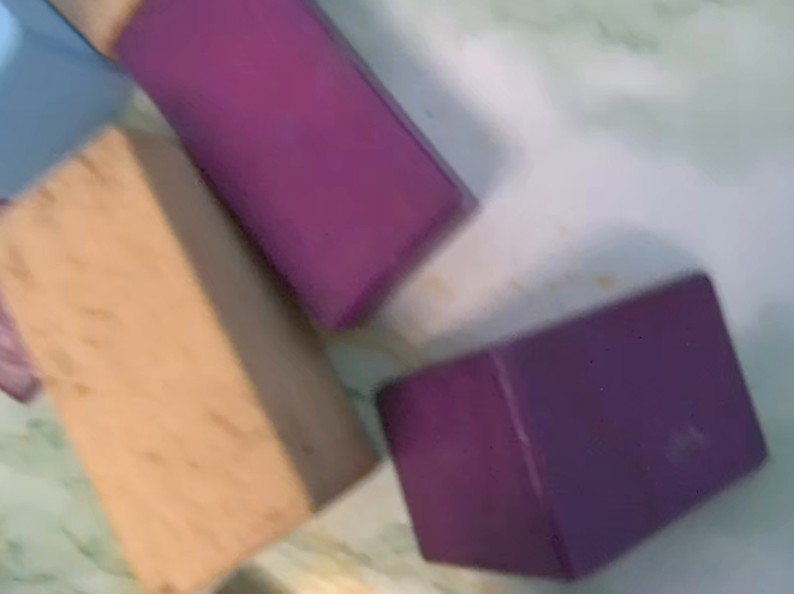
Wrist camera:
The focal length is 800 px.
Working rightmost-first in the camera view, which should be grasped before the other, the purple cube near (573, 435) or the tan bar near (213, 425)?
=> The purple cube.
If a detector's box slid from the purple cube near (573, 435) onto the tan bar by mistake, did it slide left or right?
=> Left.
